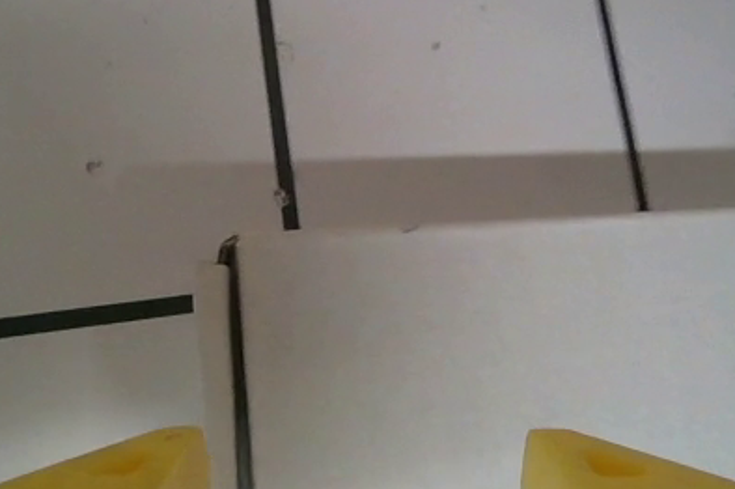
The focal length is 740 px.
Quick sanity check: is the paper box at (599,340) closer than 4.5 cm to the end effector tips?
No.
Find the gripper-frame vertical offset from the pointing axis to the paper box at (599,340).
Down 2.6 cm.
